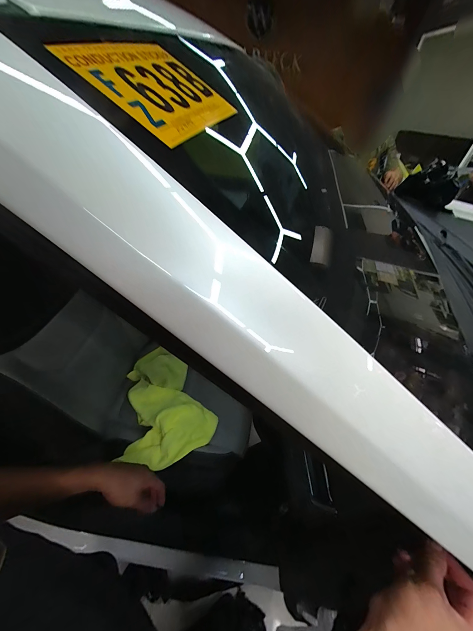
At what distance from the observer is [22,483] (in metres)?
0.39

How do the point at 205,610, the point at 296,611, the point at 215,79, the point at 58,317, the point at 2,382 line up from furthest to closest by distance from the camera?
the point at 205,610
the point at 296,611
the point at 58,317
the point at 2,382
the point at 215,79

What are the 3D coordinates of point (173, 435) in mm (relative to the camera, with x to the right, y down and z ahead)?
(-182, 344, 711)

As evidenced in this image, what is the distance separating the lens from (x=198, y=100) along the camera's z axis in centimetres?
22.7

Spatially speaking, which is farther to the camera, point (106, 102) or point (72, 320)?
point (72, 320)

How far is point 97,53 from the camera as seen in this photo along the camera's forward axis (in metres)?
0.17

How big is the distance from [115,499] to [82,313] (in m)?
0.55

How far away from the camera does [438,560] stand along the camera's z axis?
0.29 meters

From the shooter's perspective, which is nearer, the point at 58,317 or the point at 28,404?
the point at 28,404

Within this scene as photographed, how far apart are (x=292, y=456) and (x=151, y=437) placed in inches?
20.87

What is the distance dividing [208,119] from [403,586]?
1.719ft

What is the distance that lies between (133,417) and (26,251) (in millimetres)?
614

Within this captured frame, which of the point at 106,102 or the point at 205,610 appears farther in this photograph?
the point at 205,610

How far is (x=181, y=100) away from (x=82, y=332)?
759mm

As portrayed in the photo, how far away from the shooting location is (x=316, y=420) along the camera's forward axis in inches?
6.81

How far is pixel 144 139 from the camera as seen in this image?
0.17 metres

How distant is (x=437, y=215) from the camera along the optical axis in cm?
115.8

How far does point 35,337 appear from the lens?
25.06 inches

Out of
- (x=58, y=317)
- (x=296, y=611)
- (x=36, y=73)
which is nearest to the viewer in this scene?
(x=36, y=73)

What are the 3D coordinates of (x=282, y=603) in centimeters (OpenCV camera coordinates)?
(18.6, 117.4, 100.9)

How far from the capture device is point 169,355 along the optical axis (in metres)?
0.99

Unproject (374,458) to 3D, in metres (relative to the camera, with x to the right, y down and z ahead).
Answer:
(0.102, 0.107, 0.184)

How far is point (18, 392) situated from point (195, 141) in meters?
0.67
